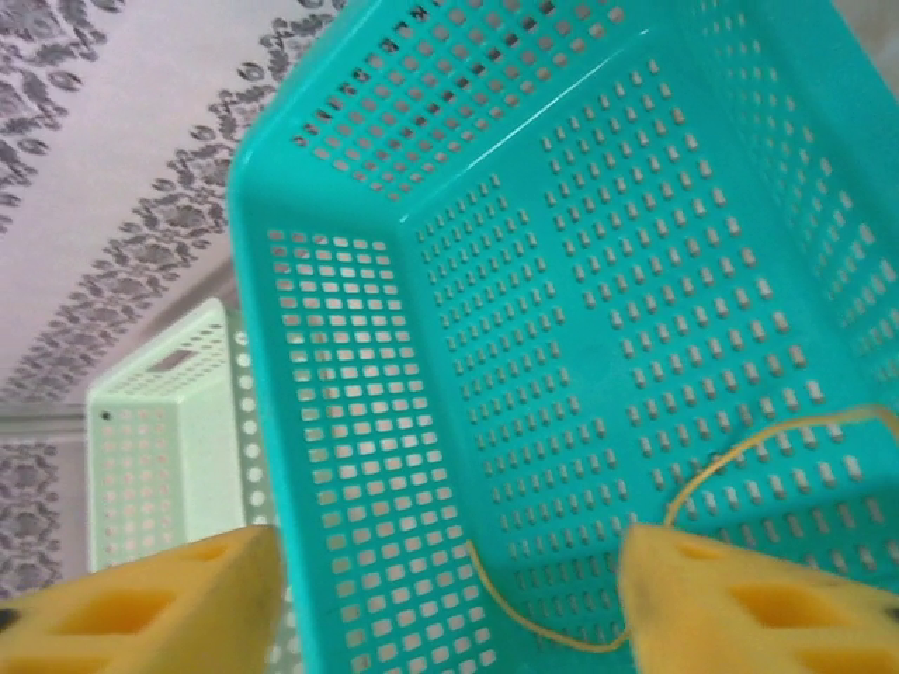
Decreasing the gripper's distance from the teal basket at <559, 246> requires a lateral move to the right.
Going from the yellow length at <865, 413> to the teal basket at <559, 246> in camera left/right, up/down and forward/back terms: 96 mm left, 76 mm up and 88 mm forward.
